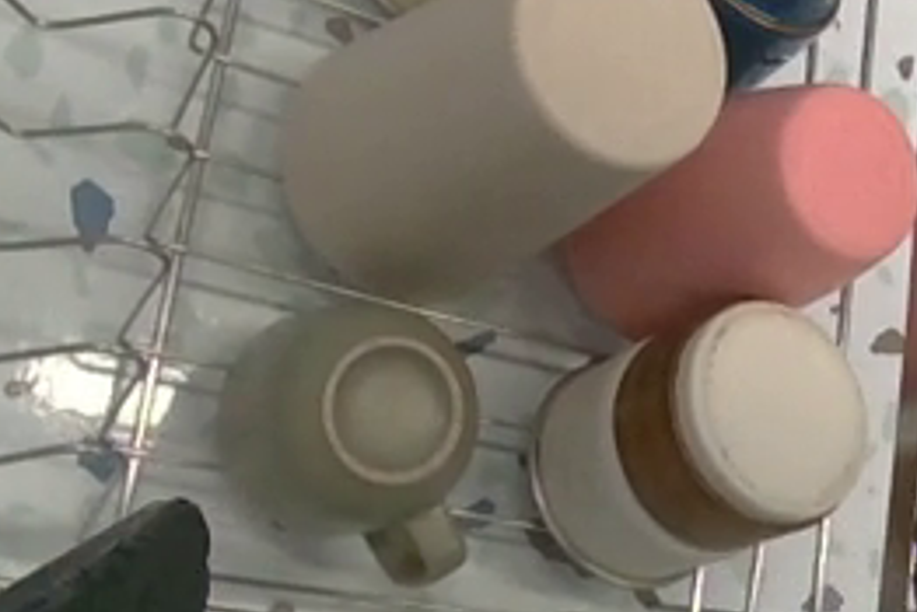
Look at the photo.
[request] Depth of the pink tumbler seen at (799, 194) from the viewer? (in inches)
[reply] around 15.0 inches
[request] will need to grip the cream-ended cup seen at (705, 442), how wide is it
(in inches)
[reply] around 2.6 inches
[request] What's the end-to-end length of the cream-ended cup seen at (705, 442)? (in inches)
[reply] around 4.3 inches
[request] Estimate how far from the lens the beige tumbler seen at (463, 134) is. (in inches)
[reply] around 13.4 inches
